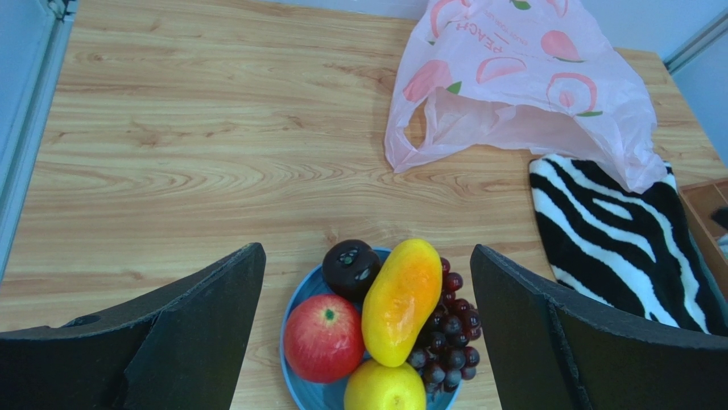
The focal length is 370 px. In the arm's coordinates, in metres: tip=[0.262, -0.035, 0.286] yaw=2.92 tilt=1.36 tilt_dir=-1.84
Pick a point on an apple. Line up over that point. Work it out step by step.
Apple: at (322, 333)
Where the gripper would land: (316, 334)
Error right in the image ≈ 0.005 m
Error up in the image ≈ 0.000 m
Image right, in the arm's axes = (cos(yaw), sin(yaw)) = (cos(2.92), sin(2.92)) = (-0.976, 0.220)
Image up, in the arm's axes = (-sin(yaw), cos(yaw)) = (-0.220, -0.976)
Move = error right * image right + error up * image up = 0.005 * (-0.976, 0.220) + 0.000 * (-0.220, -0.976) = (-0.005, 0.001) m
Goal = tip + move = (0.262, -0.035) + (-0.005, 0.001) = (0.257, -0.034) m
Length of the move = sqrt((-0.005)^2 + 0.001^2) = 0.005 m
Lined up already (within 0.02 m)? 0.005 < 0.02, so yes
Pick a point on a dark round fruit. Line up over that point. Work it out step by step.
Dark round fruit: at (352, 263)
Where the gripper would land: (316, 334)
Error right in the image ≈ 0.031 m
Error up in the image ≈ 0.067 m
Image right, in the arm's axes = (cos(yaw), sin(yaw)) = (cos(2.92), sin(2.92)) = (-0.976, 0.220)
Image up, in the arm's axes = (-sin(yaw), cos(yaw)) = (-0.220, -0.976)
Move = error right * image right + error up * image up = 0.031 * (-0.976, 0.220) + 0.067 * (-0.220, -0.976) = (-0.045, -0.059) m
Goal = tip + move = (0.262, -0.035) + (-0.045, -0.059) = (0.217, -0.094) m
Length of the move = sqrt((-0.045)^2 + (-0.059)^2) = 0.074 m
Lined up already (within 0.02 m)? 0.074 >= 0.02, so no
